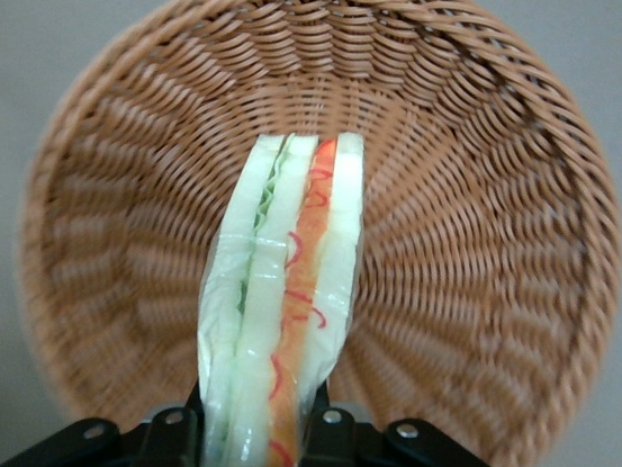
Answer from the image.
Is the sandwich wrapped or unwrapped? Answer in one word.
Wrapped
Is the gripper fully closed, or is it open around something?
The gripper is partly open, with its jaws on either side of the sandwich.
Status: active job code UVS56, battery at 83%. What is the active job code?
It is UVS56.
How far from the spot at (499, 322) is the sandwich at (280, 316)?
16.0 cm.
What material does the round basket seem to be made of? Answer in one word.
Wicker
